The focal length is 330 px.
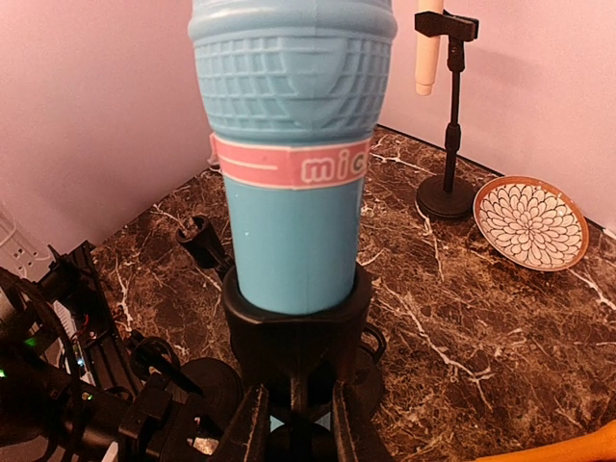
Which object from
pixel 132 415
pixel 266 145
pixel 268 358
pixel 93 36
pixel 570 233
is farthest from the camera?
pixel 93 36

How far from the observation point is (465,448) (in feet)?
0.93

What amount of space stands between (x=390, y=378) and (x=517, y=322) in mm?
191

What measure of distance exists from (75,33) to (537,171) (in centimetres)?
93.3

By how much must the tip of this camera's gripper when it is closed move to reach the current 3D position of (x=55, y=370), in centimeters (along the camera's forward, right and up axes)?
(8.8, -18.0, -5.0)

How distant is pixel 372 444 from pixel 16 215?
0.80 m

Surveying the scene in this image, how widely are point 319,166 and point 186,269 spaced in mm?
540

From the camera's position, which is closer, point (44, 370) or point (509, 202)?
point (44, 370)

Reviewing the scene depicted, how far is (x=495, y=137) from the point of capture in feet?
1.78

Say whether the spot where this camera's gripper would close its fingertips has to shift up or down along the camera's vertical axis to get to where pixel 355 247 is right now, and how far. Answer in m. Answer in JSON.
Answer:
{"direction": "up", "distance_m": 0.048}

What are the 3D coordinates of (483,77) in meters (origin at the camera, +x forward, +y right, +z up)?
(0.487, 0.333, 0.278)

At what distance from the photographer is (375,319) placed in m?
0.42

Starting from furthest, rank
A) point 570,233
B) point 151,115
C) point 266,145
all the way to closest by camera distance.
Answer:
point 151,115 → point 570,233 → point 266,145

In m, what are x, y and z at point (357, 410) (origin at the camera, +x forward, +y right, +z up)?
(0.075, 0.015, -0.046)

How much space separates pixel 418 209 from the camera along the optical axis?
54.2cm

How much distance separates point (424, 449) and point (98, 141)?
0.79 metres

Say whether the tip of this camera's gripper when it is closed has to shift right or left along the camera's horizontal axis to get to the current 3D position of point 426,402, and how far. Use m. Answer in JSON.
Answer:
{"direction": "right", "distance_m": 0.149}

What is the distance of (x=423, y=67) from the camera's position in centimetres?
40.0

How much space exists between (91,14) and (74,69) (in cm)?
11.7

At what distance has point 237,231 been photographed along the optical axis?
0.256 ft

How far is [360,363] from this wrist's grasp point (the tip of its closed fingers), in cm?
30.6

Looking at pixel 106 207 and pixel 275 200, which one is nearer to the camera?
pixel 275 200

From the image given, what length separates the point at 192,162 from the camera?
0.79 metres

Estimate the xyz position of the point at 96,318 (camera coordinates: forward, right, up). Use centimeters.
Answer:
(50.6, -36.6, -15.6)

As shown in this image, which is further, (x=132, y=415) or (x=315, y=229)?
(x=132, y=415)

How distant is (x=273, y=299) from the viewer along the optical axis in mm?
80

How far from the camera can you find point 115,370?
434 millimetres
